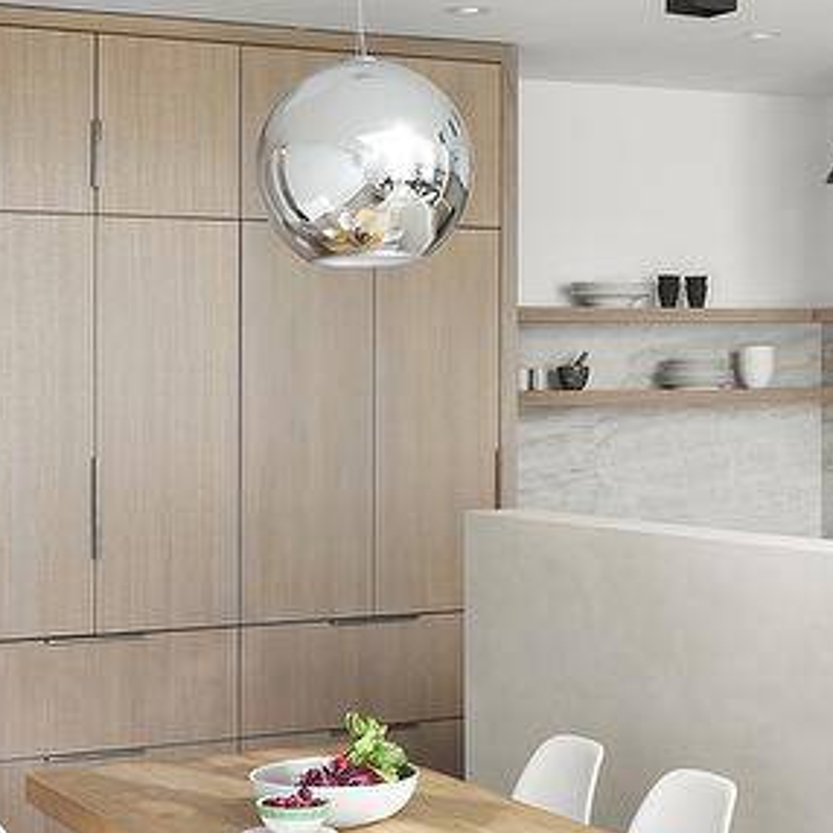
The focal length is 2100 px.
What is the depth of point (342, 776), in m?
3.873
